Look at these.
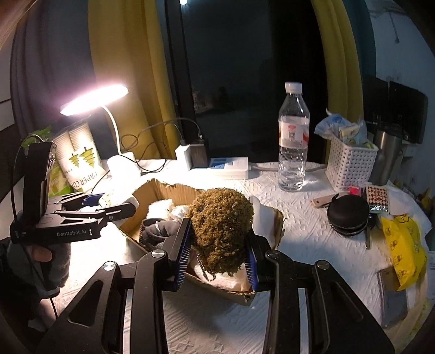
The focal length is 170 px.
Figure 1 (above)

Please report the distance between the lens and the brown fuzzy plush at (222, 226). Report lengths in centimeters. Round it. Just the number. 10
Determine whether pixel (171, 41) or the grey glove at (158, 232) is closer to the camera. grey glove at (158, 232)
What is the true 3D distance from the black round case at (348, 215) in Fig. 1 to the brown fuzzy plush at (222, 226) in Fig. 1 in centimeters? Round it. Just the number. 24
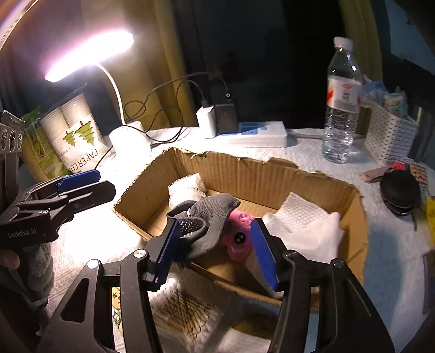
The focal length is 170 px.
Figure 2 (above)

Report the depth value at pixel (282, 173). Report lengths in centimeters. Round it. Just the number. 18
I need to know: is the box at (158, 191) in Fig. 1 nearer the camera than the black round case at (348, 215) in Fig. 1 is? No
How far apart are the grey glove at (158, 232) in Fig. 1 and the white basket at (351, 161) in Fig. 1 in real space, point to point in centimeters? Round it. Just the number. 38
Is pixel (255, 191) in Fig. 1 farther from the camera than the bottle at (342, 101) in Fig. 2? Yes
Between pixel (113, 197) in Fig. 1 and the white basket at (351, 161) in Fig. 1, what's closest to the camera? pixel (113, 197) in Fig. 1
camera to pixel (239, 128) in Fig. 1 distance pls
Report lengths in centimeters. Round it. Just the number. 82
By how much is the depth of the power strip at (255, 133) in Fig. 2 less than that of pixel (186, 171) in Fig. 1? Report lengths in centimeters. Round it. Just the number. 10
